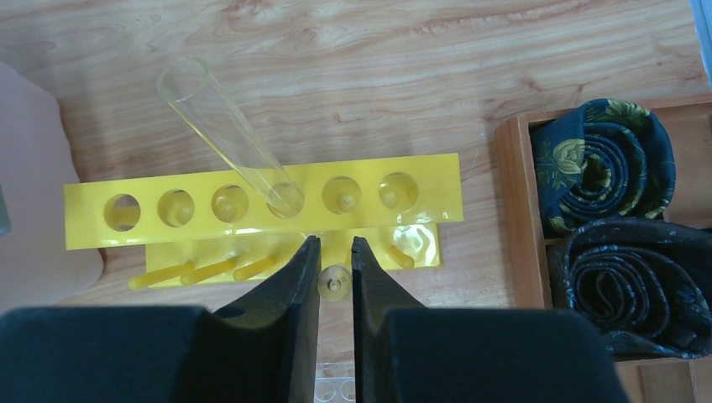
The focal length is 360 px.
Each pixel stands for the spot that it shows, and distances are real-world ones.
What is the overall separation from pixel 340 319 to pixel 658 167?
245 millimetres

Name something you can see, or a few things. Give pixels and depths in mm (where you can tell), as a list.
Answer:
- clear tube (231, 134)
- yellow rack (420, 180): 188 mm

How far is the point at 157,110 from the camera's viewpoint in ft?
0.990

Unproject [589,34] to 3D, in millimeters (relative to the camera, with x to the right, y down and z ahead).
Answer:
(195, -136, 294)

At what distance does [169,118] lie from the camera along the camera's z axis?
30.1 cm

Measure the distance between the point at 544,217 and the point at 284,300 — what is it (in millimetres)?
211

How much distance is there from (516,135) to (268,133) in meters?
0.190

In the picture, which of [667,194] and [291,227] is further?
[667,194]

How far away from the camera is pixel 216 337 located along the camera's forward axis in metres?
0.041

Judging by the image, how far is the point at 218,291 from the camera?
0.970ft

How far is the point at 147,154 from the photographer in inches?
11.81

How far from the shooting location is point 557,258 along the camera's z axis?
0.219 metres

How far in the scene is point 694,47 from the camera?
29.1cm

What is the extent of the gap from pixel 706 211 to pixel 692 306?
106mm

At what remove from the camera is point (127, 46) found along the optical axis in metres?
0.306

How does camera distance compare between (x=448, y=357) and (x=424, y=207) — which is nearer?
(x=448, y=357)

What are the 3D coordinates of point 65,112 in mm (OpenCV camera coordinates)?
(-244, -74, 304)

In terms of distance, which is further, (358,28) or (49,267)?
(358,28)
